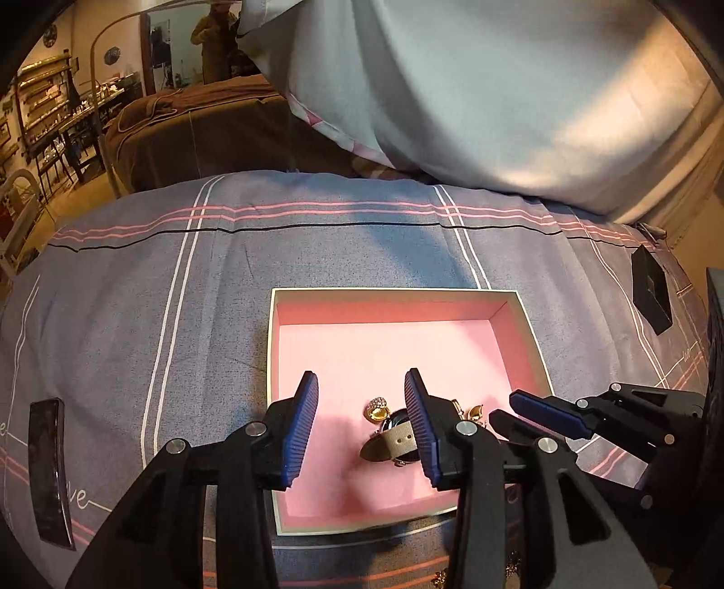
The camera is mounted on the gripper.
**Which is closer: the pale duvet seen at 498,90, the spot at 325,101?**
pale duvet seen at 498,90

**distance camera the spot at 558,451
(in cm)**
5.9

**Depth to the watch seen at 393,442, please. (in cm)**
13.3

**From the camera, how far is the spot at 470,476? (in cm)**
5.6

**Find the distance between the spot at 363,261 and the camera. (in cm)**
26.8

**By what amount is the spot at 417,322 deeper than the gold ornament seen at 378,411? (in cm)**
5.5

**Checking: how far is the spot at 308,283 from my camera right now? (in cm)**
24.7

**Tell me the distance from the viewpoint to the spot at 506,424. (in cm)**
12.7

